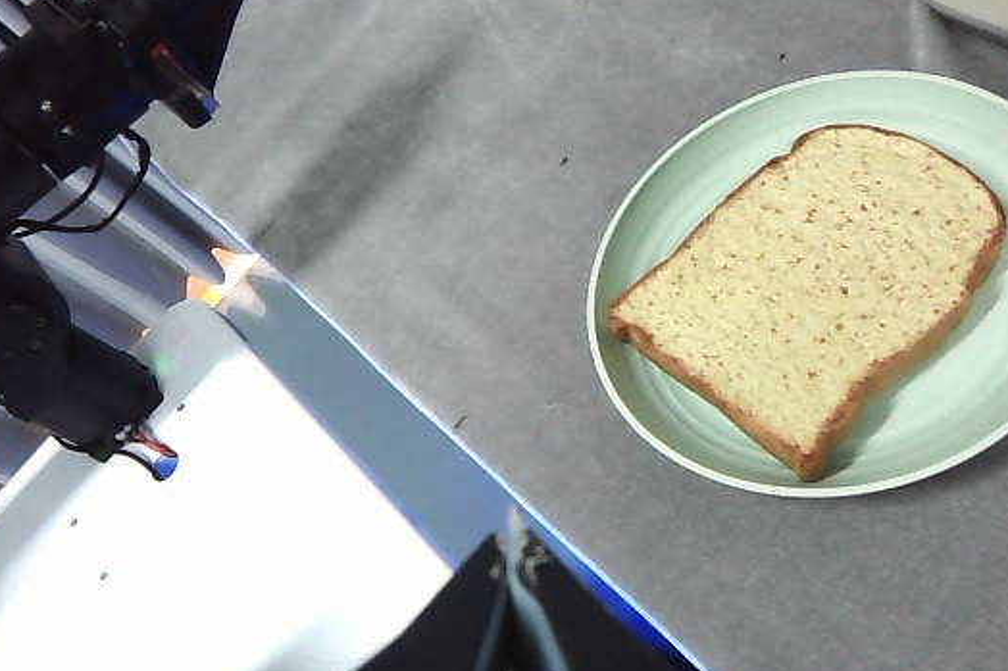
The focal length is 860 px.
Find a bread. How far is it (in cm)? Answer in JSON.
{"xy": [847, 256], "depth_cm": 35.5}
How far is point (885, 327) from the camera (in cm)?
33.5
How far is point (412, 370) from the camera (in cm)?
45.8
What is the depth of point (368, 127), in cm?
55.7
